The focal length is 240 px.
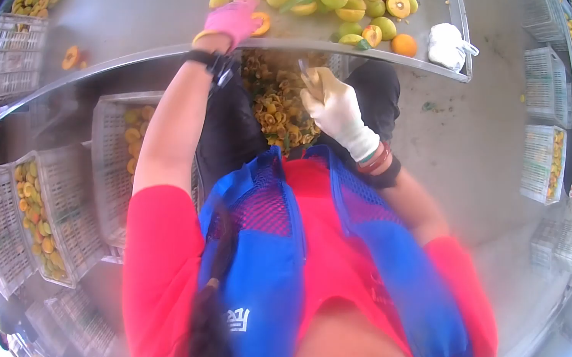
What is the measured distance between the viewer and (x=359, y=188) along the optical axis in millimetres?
335

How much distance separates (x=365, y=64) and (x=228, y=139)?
333 millimetres

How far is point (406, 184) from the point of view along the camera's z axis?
34.9 cm

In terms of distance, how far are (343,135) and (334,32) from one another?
1.003 feet

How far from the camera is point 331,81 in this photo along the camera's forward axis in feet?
1.07

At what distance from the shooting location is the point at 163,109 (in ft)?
0.95

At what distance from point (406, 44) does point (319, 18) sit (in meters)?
0.23

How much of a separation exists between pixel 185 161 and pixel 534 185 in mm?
1926

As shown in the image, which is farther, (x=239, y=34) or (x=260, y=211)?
(x=239, y=34)

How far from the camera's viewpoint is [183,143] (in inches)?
11.72

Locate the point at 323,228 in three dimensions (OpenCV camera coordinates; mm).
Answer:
(43, 59, 268)

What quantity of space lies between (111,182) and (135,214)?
716 mm

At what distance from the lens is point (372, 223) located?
0.27 meters

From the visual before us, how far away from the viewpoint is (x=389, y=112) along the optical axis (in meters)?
0.45

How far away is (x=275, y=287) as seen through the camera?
0.615ft

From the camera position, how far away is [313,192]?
34.9cm

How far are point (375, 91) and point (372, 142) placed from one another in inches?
6.63

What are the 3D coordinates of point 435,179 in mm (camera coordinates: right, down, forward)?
(746, 4, 1013)

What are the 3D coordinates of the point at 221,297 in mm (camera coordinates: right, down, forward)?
(-55, 97, 171)
